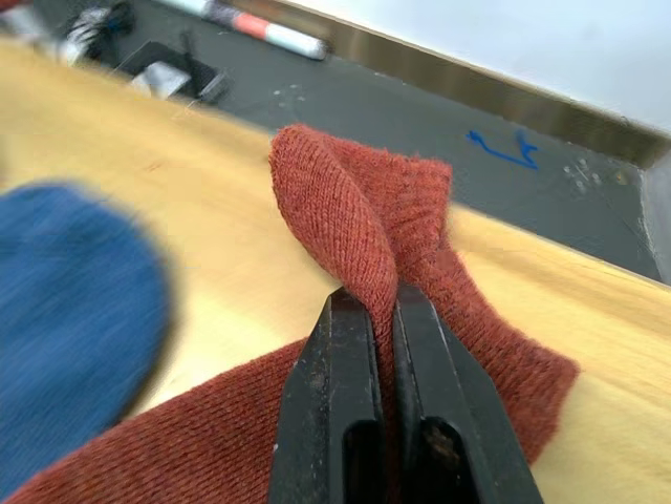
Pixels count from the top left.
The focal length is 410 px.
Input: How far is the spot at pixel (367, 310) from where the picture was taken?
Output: Estimated at 3.2 inches.
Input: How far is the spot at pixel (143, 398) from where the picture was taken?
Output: Estimated at 4.4 inches.
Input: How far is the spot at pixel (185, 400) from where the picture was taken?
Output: Estimated at 3.4 inches.
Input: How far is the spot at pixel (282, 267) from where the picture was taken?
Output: Estimated at 5.3 inches.
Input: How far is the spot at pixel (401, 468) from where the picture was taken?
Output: Estimated at 2.5 inches.
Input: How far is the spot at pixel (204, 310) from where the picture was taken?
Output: Estimated at 4.9 inches.
